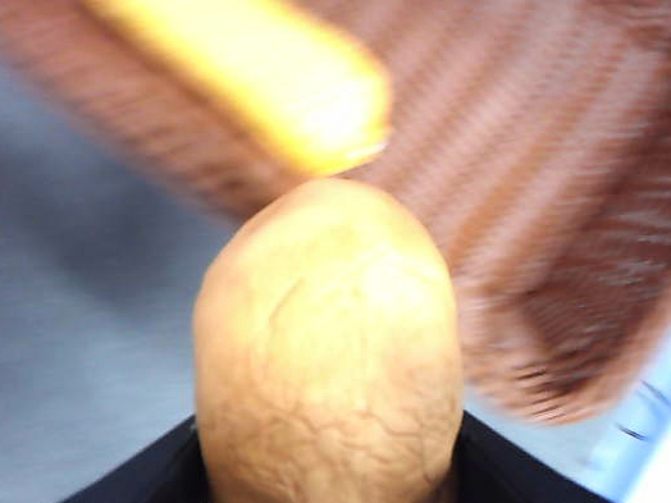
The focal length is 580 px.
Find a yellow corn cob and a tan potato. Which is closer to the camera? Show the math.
Yellow corn cob: at (310, 95), depth ≈ 21.8 cm
Tan potato: at (329, 383), depth ≈ 11.1 cm
Comparison: 11.1 < 21.8
Closer to the camera: tan potato
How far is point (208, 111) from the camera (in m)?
0.224
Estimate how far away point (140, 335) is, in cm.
28.5
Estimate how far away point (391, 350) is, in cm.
11.3
